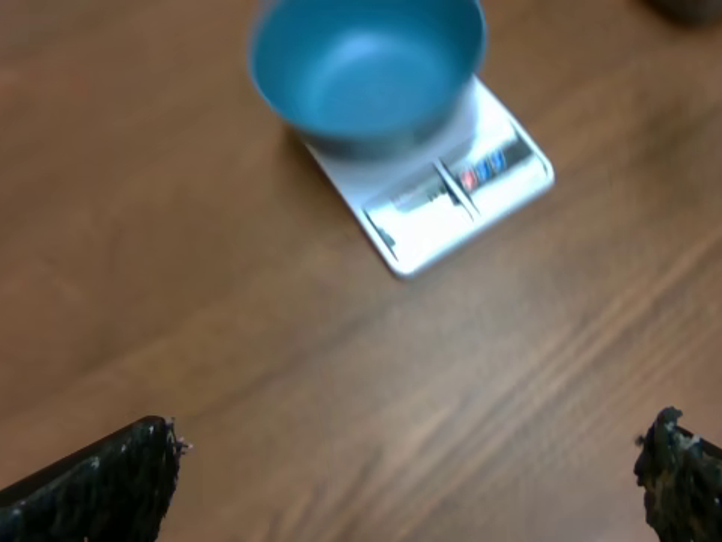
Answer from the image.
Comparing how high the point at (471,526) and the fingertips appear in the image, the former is lower.
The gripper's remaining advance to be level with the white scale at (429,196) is 30 cm.
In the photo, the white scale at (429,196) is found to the right of the gripper.
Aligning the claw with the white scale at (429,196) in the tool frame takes 1 cm to the right and 4 cm down.
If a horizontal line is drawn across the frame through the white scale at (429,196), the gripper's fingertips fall below it.
